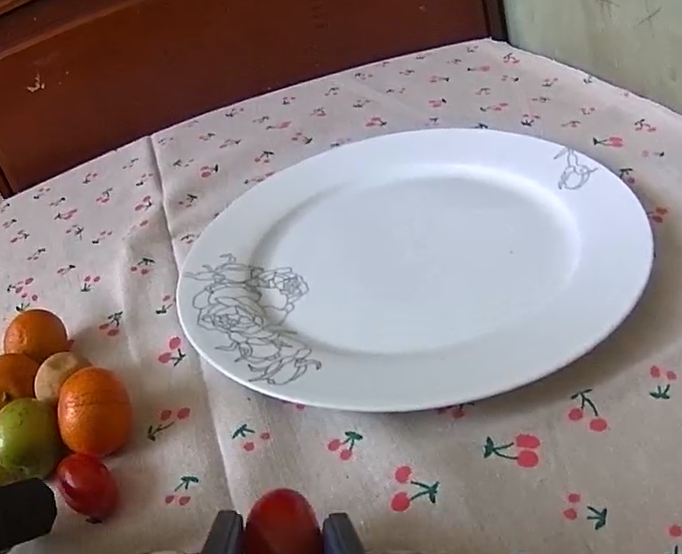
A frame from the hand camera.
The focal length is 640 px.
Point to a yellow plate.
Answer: I don't see a yellow plate.
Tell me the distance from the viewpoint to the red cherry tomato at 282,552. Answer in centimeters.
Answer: Depth: 12.5 cm.
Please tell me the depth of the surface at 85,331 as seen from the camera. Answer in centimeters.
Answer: Close to 29.2 cm.
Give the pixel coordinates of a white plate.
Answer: 591,286
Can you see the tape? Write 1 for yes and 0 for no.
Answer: 0
